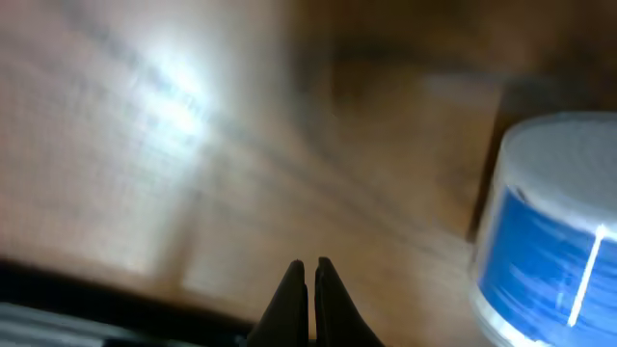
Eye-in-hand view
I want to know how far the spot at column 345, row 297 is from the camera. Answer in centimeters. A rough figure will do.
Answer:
7 cm
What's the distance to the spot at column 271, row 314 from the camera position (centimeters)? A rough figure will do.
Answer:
6 cm
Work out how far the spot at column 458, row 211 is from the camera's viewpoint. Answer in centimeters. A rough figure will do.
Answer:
16 cm
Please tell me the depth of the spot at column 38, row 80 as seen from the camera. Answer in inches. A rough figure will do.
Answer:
5 in
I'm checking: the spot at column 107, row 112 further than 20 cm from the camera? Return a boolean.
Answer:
false
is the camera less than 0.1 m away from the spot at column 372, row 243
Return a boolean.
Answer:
false
